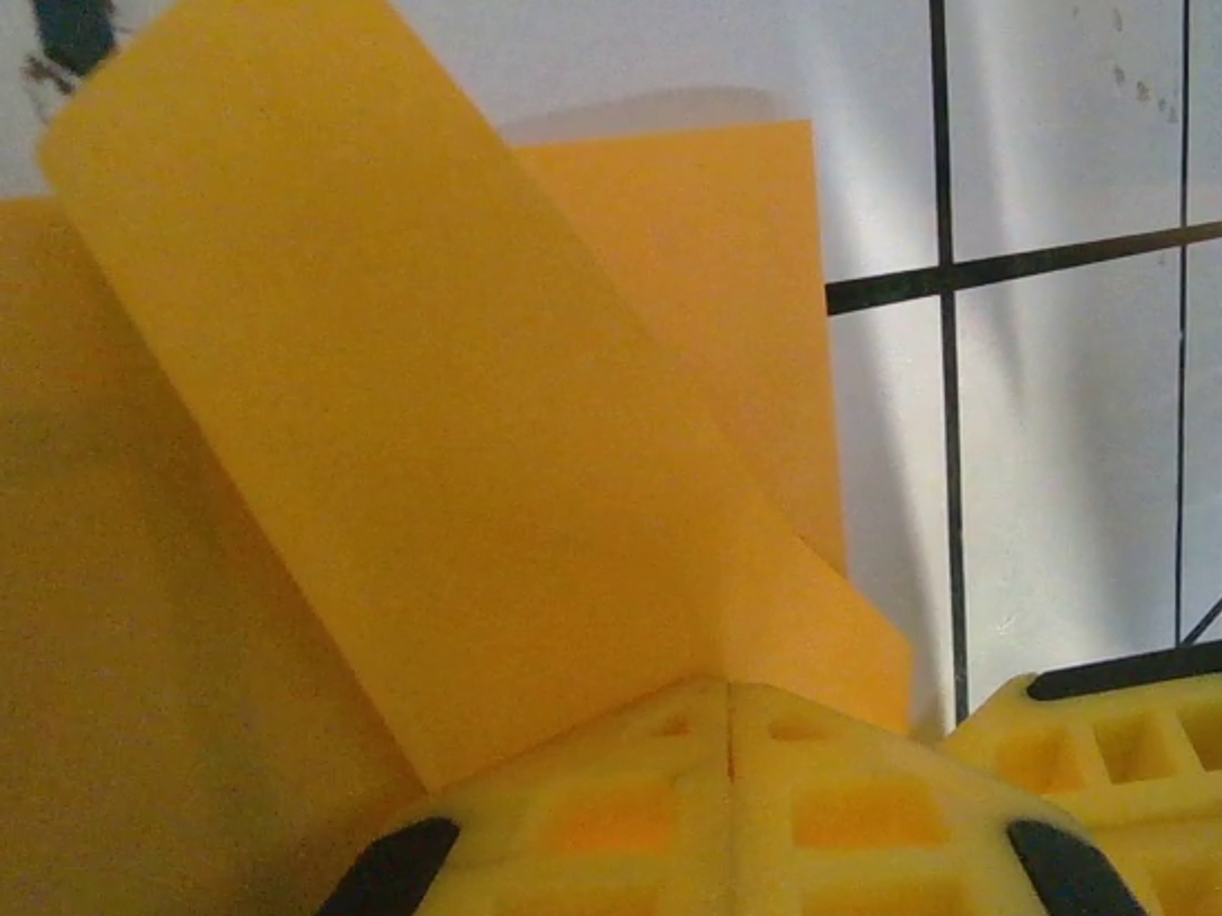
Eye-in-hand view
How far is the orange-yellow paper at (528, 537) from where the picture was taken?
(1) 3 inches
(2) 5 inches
1
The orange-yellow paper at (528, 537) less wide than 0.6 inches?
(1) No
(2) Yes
1
